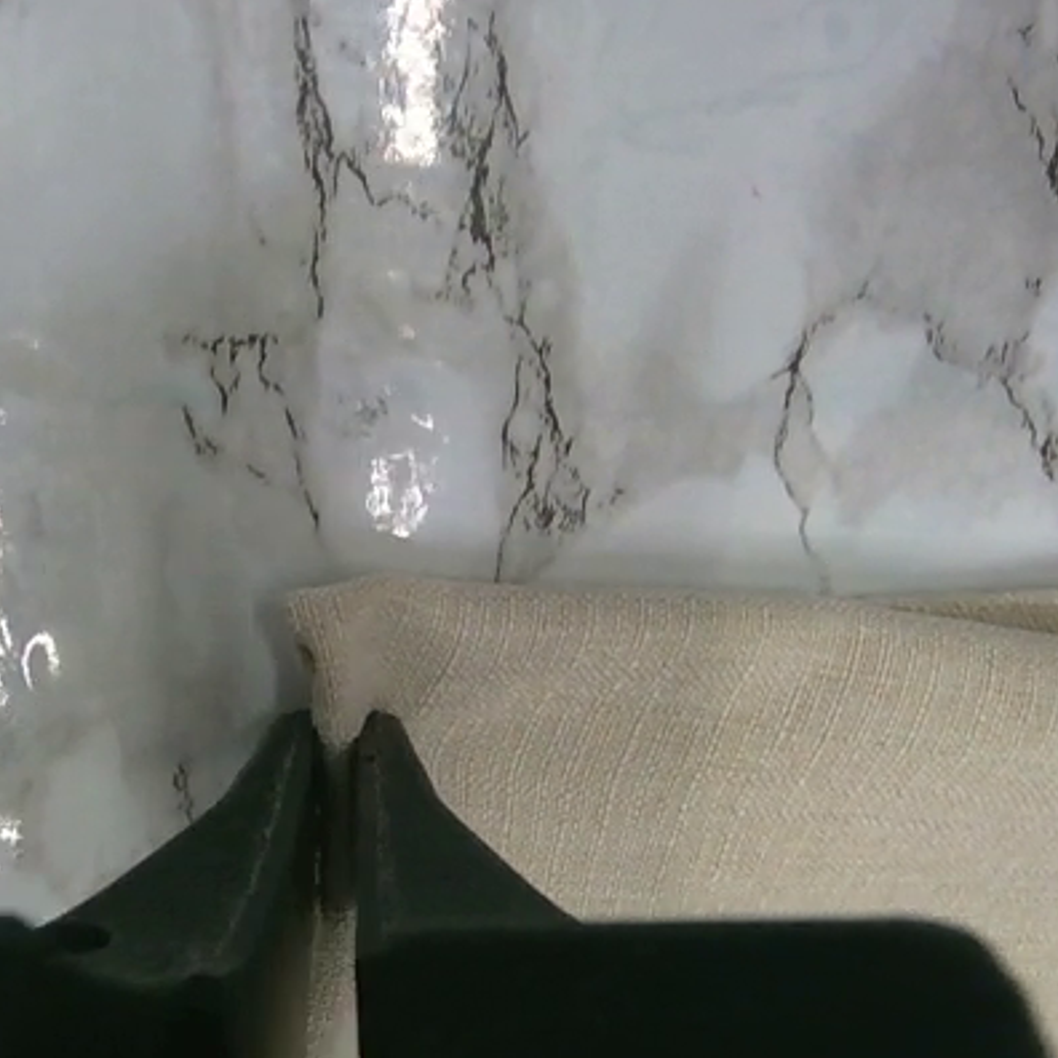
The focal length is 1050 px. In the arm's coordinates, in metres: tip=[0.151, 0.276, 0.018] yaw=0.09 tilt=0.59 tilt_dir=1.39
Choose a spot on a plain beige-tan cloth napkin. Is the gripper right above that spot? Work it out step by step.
Plain beige-tan cloth napkin: pixel (1003, 768)
Where the gripper would land: (335, 721)
Offset right in the picture ≈ 0.106 m
Offset up in the picture ≈ -0.015 m
Picture right, in the arm's axes = (cos(yaw), sin(yaw)) = (cos(0.09), sin(0.09)) = (0.996, 0.090)
Picture up, in the arm's axes = (-sin(yaw), cos(yaw)) = (-0.090, 0.996)
Move = offset right · picture right + offset up · picture up = 0.106 · (0.996, 0.090) + (-0.015) · (-0.090, 0.996) = (0.107, -0.005) m
Goal = tip + move = (0.151, 0.276) + (0.107, -0.005) = (0.258, 0.271) m
Length of the move = √(0.107² + (-0.005)²) = 0.107 m
Lined up (within 0.02 m)? 0.107 ≥ 0.02, so no
